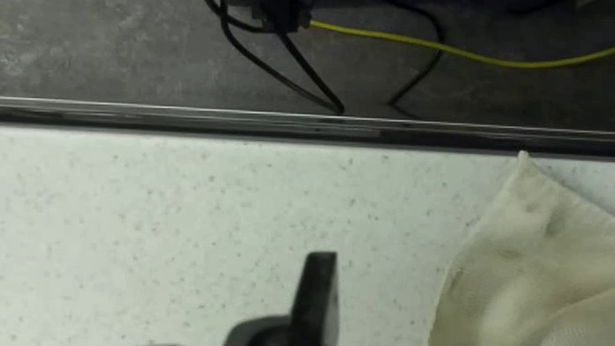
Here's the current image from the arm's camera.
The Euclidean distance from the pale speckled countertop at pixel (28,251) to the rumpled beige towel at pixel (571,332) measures 262 mm.
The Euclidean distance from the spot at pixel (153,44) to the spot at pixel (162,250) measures 1044 mm.
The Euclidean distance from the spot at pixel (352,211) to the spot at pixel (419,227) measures 33 mm.
